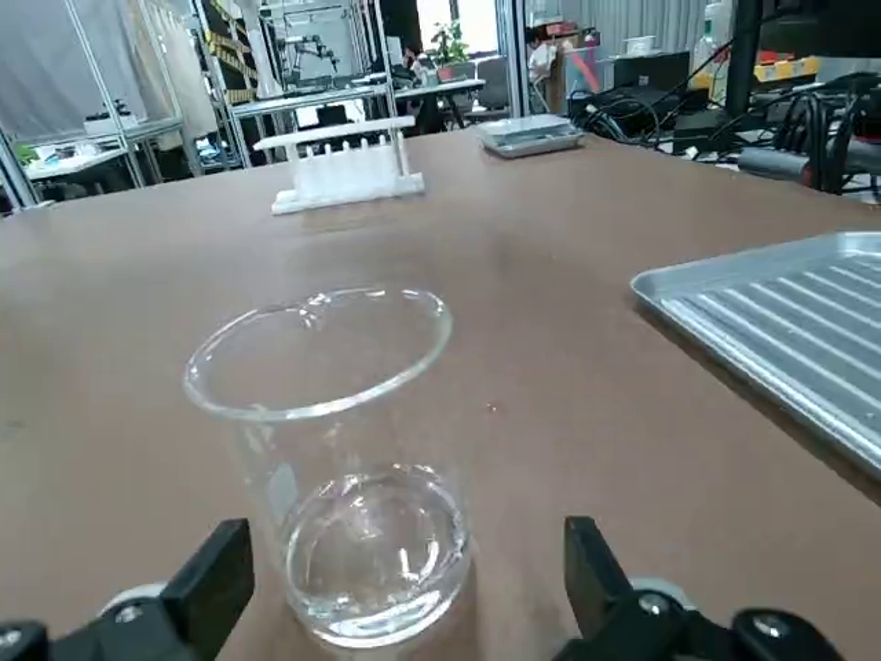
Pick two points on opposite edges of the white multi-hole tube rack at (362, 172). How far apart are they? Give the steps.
Actual span: about 10.4 cm
Opposite edges: (333, 127), (345, 203)
Span in the image = sqrt((345 - 333)^2 + (203 - 127)^2) = 77 px
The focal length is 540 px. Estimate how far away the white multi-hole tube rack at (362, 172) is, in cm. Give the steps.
Depth = focal length * actual span / span in the image = 540 * 10.4 / 77 = 72.9 cm
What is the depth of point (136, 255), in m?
0.670
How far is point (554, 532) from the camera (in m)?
0.203
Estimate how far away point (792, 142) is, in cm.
59.3
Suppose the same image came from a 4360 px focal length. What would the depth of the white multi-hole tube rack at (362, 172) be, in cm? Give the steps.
Depth = focal length * actual span / span in the image = 4360 * 10.4 / 77 = 588.9 cm
